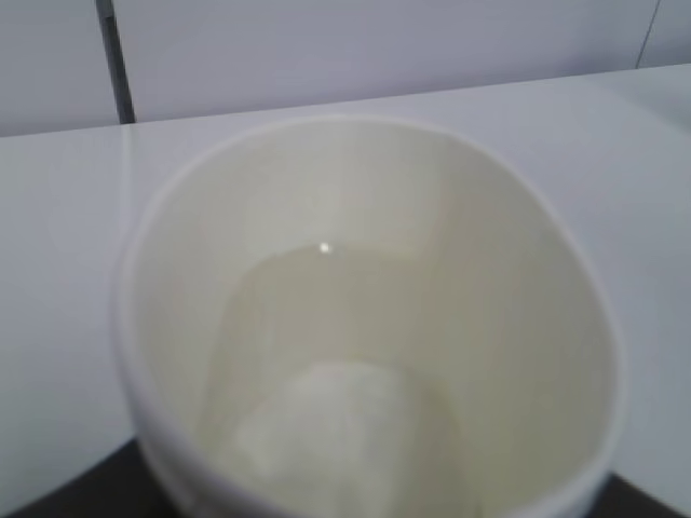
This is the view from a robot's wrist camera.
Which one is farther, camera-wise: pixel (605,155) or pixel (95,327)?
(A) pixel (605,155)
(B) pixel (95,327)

A

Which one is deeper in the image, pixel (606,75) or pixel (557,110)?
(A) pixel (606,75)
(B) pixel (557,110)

A

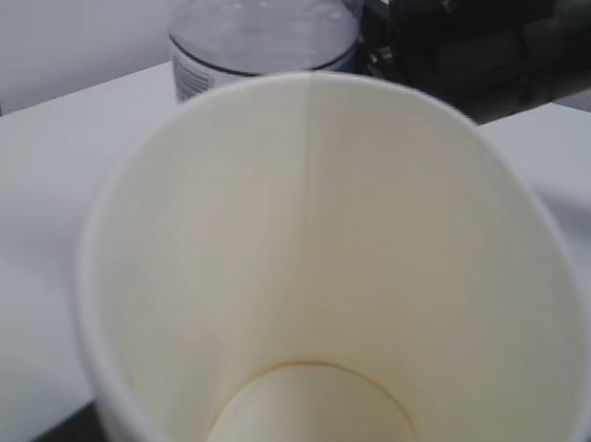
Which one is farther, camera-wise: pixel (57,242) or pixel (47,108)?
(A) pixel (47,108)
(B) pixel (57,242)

A

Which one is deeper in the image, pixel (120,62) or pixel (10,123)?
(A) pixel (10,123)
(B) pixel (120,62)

B

